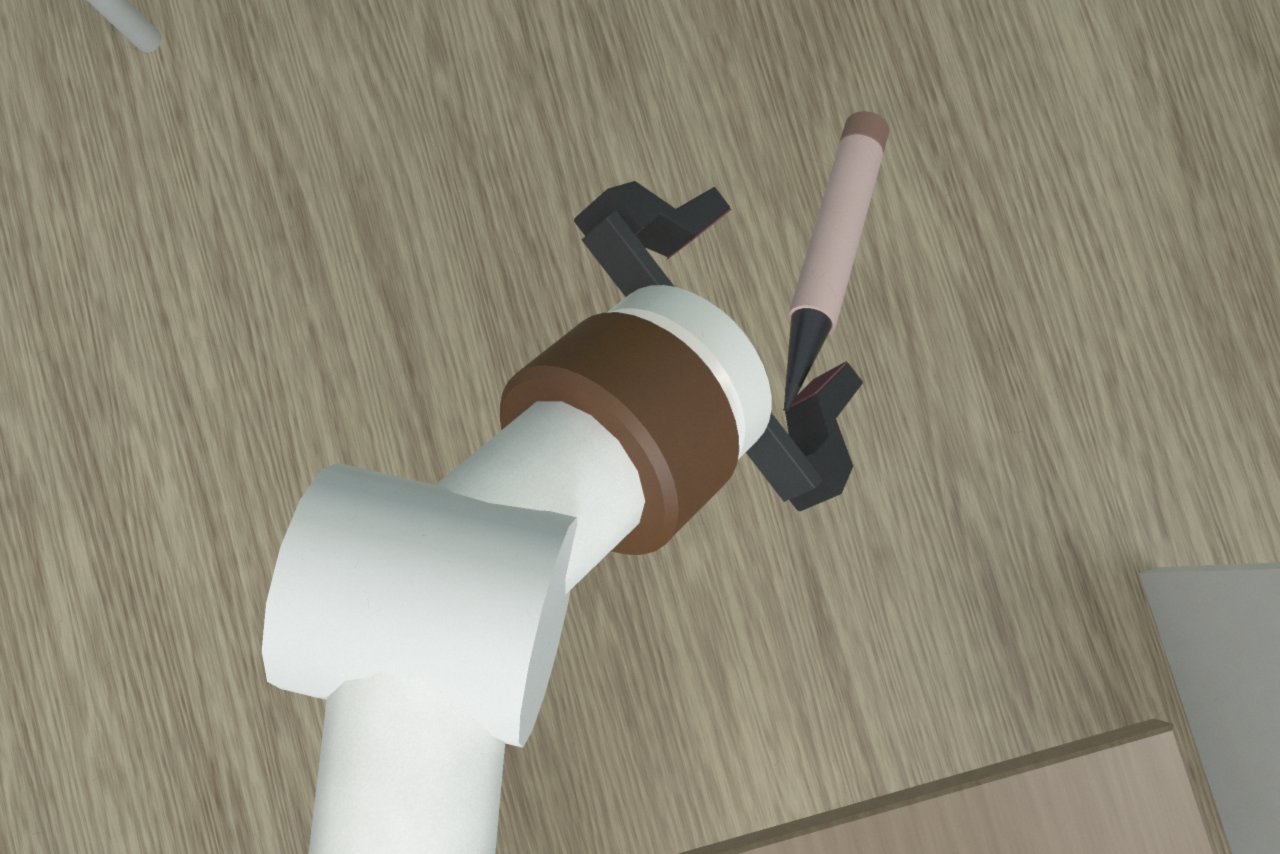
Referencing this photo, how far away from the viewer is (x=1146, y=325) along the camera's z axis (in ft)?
4.344

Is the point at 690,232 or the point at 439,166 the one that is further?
the point at 439,166

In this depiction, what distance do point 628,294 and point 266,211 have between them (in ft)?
3.275

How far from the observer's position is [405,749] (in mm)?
358

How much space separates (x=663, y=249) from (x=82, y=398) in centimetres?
105.0

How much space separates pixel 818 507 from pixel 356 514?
3.232ft

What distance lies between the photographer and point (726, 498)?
1.325m

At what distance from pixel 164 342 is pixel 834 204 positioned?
39.81 inches

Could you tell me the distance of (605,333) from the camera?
0.428 meters

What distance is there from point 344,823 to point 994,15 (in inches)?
47.86

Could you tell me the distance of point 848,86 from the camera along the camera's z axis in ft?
4.485

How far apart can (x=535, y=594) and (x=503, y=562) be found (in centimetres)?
1.3

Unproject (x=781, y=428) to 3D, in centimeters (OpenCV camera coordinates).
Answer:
(4.9, 0.1, 47.1)

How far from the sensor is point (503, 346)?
1.354m

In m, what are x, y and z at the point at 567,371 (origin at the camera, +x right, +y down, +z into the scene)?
(-0.022, -0.017, 0.414)

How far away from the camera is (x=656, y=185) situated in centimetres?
136.5

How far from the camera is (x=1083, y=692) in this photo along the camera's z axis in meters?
1.287

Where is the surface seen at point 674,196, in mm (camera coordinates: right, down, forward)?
(35, -231, 1363)

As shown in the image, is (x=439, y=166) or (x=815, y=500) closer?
(x=815, y=500)

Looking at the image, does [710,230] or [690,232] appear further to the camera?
[710,230]

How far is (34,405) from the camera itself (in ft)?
4.501
